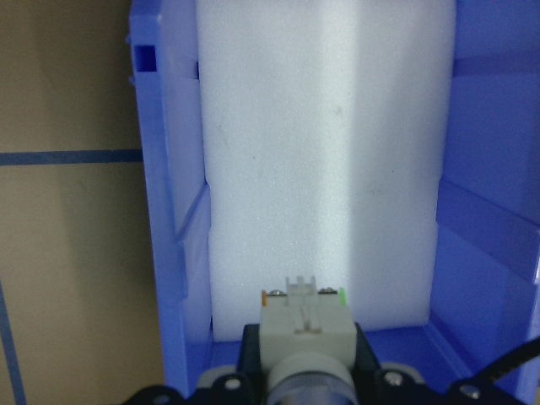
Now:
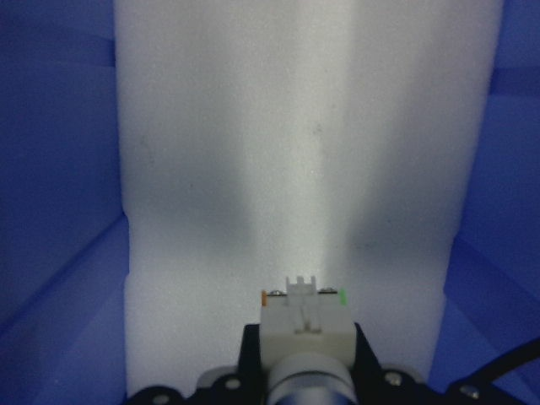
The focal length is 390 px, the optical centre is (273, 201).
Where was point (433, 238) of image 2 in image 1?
[424, 181]
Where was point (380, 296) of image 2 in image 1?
[391, 228]
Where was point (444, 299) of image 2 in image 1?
[437, 227]
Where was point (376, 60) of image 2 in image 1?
[375, 60]
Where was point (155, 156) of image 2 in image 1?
[228, 139]
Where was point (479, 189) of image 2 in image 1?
[453, 142]
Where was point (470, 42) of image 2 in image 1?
[436, 43]
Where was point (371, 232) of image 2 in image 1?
[381, 181]
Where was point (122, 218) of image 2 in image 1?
[205, 186]
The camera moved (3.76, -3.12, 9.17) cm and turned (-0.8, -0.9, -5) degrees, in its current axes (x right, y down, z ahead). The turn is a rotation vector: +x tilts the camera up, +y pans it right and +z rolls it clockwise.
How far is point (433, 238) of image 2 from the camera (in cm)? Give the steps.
Match in image 1: (424, 181)
Lens distortion: small
Without the rotation = (424, 181) rotated by (0.8, 0.9, 5) degrees = (433, 189)
Shift in y = 189 - 238 = -49 px
Pixels from centre = 189 - 201 = -12 px
Depth = (focal length · move down - pixels from centre · move ahead) / shift = (390 · (-3.12) - (-12) · 9.17) / (-49) = (-1216.8 - (-110.04)) / (-49) = -1106.76 / (-49) = 22.6 cm
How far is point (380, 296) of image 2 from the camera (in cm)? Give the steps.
Match in image 1: (391, 228)
Lens distortion: small
Without the rotation = (391, 228) rotated by (0.8, 0.9, 5) degrees = (395, 233)
Shift in y = 233 - 296 = -63 px
Pixels from centre = 233 - 201 = 32 px
Depth = (focal length · move down - pixels from centre · move ahead) / shift = (390 · (-3.12) - 32 · 9.17) / (-63) = (-1216.8 - 293.44) / (-63) = -1510.24 / (-63) = 24.0 cm
